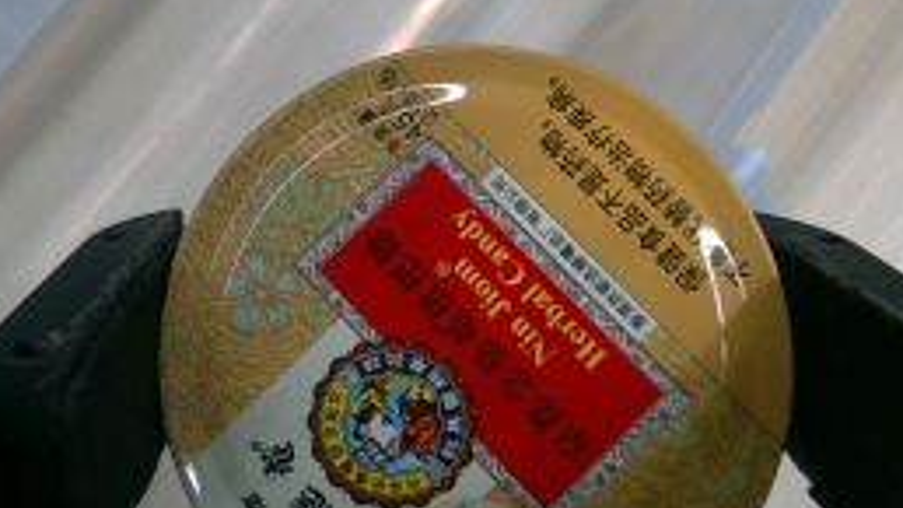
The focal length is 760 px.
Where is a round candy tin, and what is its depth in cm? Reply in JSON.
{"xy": [477, 373], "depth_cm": 7.9}
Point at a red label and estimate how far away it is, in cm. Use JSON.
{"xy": [439, 282], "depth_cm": 8.0}
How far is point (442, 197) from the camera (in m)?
0.080
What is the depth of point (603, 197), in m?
0.080
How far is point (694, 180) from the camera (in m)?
0.081
